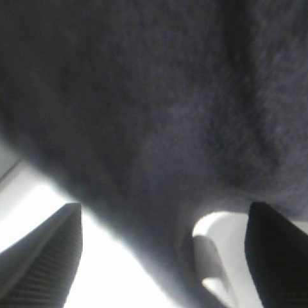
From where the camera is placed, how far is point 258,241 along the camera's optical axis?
0.355 ft

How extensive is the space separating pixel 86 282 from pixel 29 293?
0.11 meters

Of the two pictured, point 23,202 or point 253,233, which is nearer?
point 253,233

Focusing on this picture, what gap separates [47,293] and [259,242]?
0.07 meters

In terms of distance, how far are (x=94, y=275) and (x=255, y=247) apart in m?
0.10

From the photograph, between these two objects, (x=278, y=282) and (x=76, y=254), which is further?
(x=76, y=254)

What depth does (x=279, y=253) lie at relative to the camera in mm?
93

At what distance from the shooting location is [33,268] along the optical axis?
82mm

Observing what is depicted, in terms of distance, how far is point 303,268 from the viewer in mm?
80

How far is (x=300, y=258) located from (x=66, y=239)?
0.07 meters

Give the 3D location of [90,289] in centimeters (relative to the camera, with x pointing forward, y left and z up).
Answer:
(17.7, 3.4, -7.2)

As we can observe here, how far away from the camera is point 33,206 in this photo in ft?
0.69

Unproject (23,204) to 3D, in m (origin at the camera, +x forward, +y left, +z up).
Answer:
(0.211, 0.084, -0.032)

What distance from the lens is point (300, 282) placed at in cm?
8.1

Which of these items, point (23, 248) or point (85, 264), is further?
point (85, 264)

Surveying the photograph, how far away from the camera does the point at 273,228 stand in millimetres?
98

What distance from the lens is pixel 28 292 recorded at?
0.259 ft

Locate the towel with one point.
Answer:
[201, 103]
